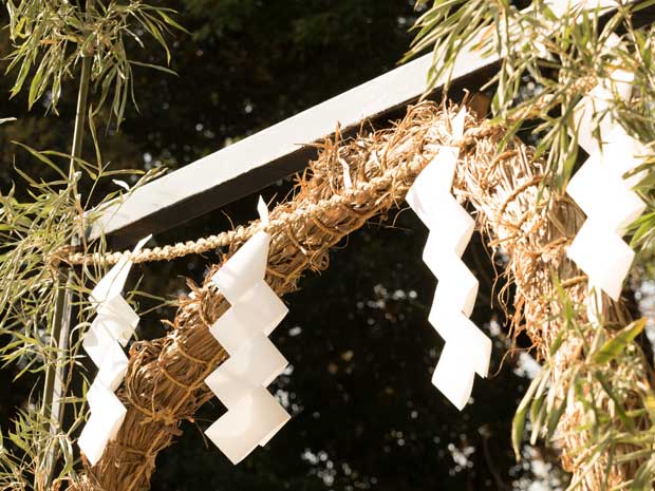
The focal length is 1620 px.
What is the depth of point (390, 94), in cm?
281.9
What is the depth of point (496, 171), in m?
2.43
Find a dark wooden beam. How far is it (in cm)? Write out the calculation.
Location: (270, 154)
Opposite edges: (90, 237), (496, 59)
Size in the image = √((496 - 90)² + (237 - 59)²) = 443 px
Real size ≈ 83.0 cm
Distance = focal length × real size / size in the image = 1620 × 83.0 / 443 = 303.5 cm
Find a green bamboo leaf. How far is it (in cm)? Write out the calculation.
Location: (522, 416)
Opposite edges: (517, 460), (542, 372)
Size in the image = √((542 - 517)² + (460 - 372)²) = 91 px
Real size ≈ 11.6 cm
Distance = focal length × real size / size in the image = 1620 × 11.6 / 91 = 206.5 cm
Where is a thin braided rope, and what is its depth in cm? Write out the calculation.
Location: (273, 224)
Opposite edges: (67, 262), (494, 129)
Size in the image = √((494 - 67)² + (262 - 129)²) = 447 px
Real size ≈ 80.5 cm
Distance = focal length × real size / size in the image = 1620 × 80.5 / 447 = 291.7 cm
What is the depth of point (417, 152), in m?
2.67
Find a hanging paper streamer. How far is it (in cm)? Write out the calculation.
Location: (450, 274)
Opposite edges: (456, 115), (463, 407)
Size in the image = √((463 - 456)² + (407 - 115)²) = 292 px
Real size ≈ 44.6 cm
Distance = focal length × real size / size in the image = 1620 × 44.6 / 292 = 247.4 cm
